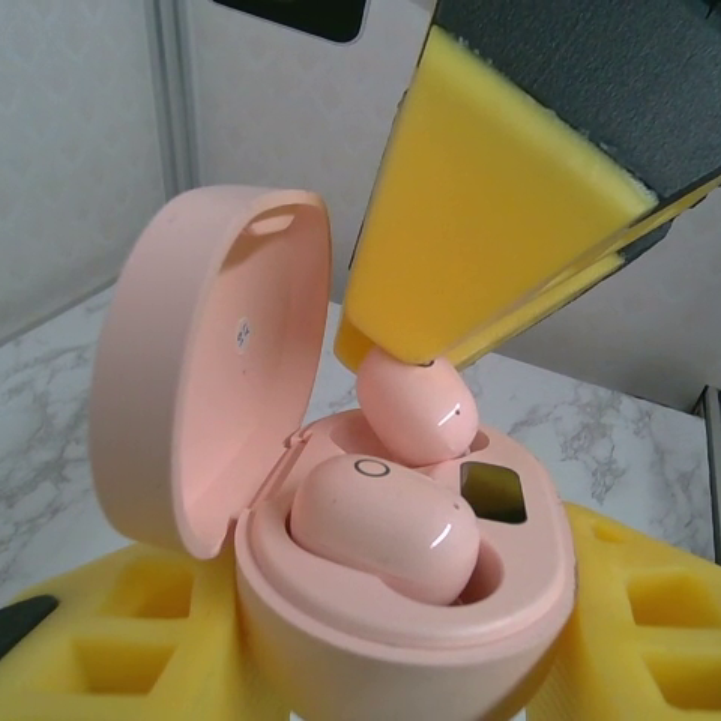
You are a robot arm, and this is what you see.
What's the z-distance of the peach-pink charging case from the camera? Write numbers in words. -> three inches
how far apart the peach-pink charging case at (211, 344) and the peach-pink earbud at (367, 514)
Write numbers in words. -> one inch
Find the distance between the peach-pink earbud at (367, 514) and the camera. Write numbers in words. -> two inches
